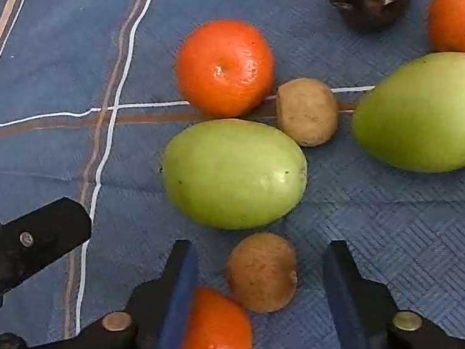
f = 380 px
To move the blue woven cloth located at (x=448, y=259) farther from the middle of the picture, which way would it have to go, right or left? Right
If the camera pans right, will the blue woven cloth located at (x=448, y=259) drift toward the middle of the frame? Yes
